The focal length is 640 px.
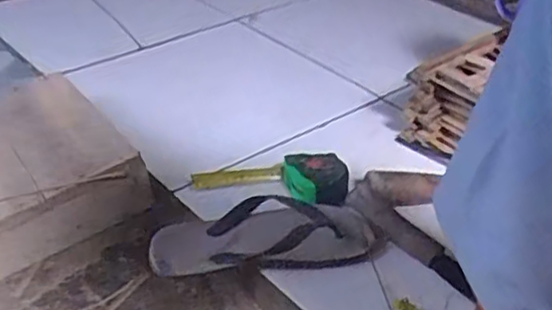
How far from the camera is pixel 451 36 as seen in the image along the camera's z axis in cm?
147.1

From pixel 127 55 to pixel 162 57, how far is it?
0.067m

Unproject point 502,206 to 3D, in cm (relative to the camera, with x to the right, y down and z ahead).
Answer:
(11.2, 2.6, 31.4)

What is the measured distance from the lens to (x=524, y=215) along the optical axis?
0.983 ft

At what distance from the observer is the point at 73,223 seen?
2.525ft

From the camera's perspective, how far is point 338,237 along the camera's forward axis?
28.54 inches

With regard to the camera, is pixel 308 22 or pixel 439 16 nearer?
pixel 308 22

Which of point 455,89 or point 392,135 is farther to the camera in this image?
point 392,135

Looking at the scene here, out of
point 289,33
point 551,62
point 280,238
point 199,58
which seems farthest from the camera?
point 289,33

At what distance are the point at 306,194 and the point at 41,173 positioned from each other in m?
0.327

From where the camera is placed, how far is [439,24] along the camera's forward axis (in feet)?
4.755

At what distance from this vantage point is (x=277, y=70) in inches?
50.86

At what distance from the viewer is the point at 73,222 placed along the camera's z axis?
0.769 meters

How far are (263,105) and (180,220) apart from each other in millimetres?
558

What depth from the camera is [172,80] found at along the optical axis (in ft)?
3.595

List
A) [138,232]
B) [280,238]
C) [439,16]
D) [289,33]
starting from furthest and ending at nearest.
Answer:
[439,16], [289,33], [138,232], [280,238]

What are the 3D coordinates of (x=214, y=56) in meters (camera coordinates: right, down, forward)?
(-0.111, -0.178, 1.160)

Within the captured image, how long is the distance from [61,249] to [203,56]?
0.491 m

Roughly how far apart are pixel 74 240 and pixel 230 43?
1.757ft

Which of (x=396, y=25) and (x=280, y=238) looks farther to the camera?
(x=396, y=25)

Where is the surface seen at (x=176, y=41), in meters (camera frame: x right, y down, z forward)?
(-0.175, -0.199, 1.129)

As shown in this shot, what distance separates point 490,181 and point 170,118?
0.824 meters

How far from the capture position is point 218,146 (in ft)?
4.058
